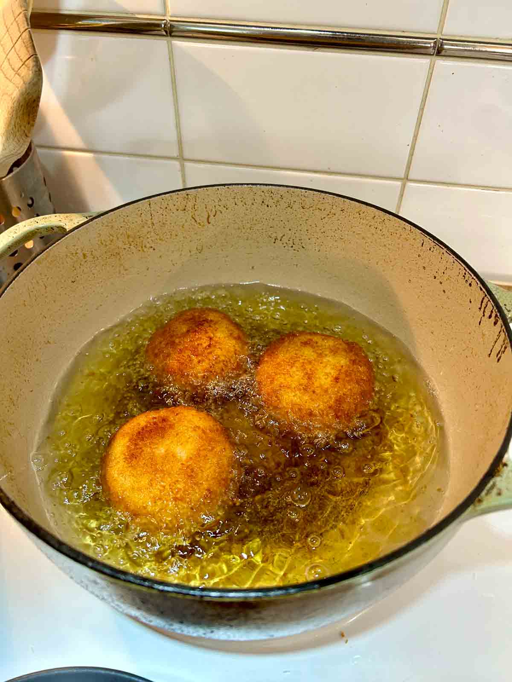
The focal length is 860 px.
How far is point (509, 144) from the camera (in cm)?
62.5
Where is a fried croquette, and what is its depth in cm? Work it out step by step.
Position in the image: (169, 466)
Edges: (102, 476), (233, 457)
Span in pixels = sqrt((233 - 102)^2 + (476 - 457)^2) = 132 px
Real span ≈ 8.0 cm
Depth = focal length * real span / span in pixels = 860 * 8.0 / 132 = 52.1 cm
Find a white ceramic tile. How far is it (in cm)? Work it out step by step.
Position in the image: (297, 106)
Edges: (178, 98), (416, 117)
Span in pixels = sqrt((416 - 178)^2 + (117 - 98)^2) = 239 px
Real span ≈ 17.5 cm
Depth = focal length * real span / span in pixels = 860 * 17.5 / 239 = 63.0 cm
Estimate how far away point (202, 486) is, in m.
0.514
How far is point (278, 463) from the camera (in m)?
0.552
